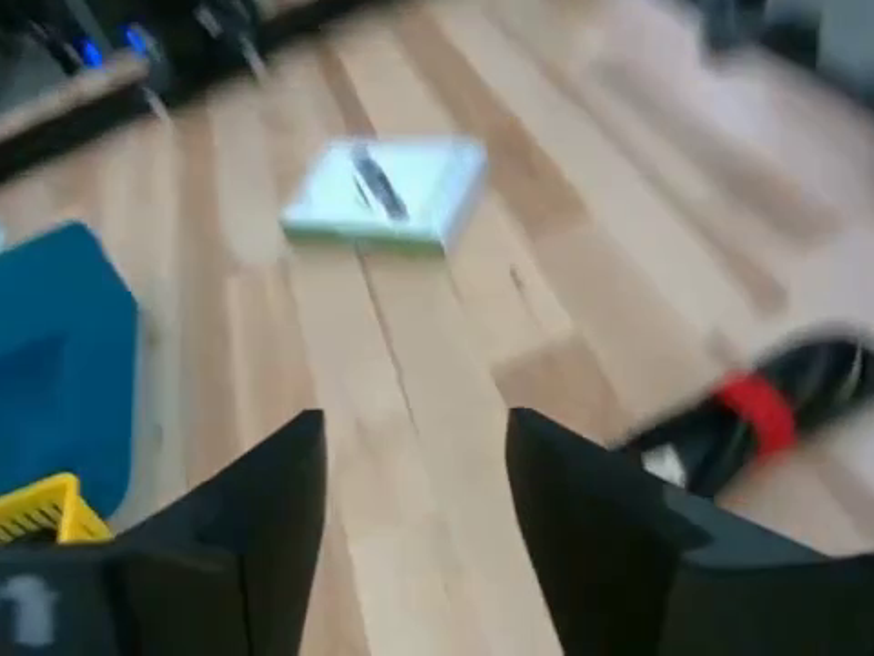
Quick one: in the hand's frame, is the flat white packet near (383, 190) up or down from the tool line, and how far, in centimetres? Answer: 1.3cm up
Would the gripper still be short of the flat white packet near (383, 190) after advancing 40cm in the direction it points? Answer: No
